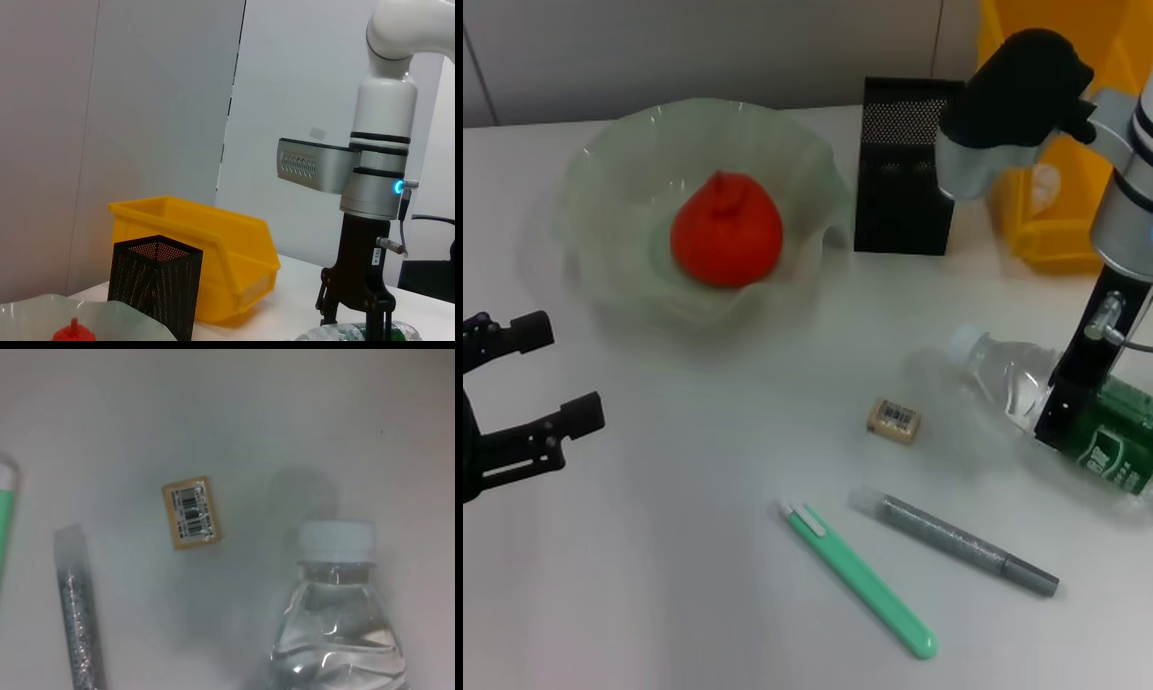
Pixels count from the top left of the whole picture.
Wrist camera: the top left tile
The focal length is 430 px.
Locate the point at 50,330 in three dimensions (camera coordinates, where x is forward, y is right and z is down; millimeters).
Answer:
(426, -167, 155)

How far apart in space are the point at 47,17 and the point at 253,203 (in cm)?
56.4

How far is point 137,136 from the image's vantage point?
69.3cm

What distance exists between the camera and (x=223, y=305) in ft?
1.739

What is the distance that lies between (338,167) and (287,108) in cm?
48.8

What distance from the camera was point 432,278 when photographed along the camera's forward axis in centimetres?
189.5

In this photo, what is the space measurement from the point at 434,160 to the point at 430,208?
0.893 ft

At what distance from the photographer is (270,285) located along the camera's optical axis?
614mm

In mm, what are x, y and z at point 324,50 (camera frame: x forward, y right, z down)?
(870, 203, -243)

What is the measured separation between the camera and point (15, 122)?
1.653 ft

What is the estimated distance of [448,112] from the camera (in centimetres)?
235.9

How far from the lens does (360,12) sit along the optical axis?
84.3 centimetres

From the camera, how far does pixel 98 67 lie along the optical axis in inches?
23.44

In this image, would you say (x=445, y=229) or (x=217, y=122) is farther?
(x=445, y=229)

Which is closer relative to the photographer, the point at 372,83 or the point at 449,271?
the point at 372,83

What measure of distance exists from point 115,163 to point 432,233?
2141 millimetres

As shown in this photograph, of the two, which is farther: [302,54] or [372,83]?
[302,54]
